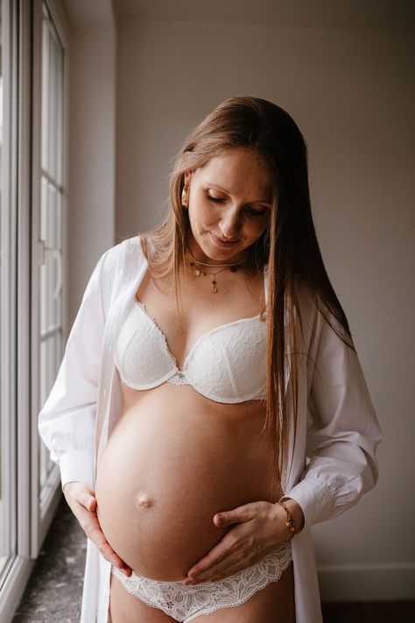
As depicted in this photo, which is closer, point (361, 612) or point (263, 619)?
point (263, 619)

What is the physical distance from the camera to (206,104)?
7.72ft

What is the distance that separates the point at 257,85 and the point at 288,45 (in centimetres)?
23

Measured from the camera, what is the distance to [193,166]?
103 centimetres

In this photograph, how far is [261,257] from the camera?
3.80 feet

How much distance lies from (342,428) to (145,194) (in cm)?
159

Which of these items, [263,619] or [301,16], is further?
[301,16]

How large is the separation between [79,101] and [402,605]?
108 inches

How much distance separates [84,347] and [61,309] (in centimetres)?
113

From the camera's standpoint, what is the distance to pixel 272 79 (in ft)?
7.75

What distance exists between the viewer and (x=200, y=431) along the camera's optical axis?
3.30 feet

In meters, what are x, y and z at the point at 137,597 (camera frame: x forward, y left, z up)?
(1.04, 0.14, -0.57)

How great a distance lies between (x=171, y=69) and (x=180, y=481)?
6.42ft

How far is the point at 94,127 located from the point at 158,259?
1310mm

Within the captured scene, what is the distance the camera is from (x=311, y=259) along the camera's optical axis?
105cm

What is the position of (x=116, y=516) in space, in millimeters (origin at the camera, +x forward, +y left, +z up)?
(1004, 177, -399)

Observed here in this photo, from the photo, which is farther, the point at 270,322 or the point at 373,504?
the point at 373,504

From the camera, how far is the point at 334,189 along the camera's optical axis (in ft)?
7.93

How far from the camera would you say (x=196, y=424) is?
1010mm

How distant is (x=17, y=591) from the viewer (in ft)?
5.03

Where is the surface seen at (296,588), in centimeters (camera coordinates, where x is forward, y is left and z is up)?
(104, -18, -56)
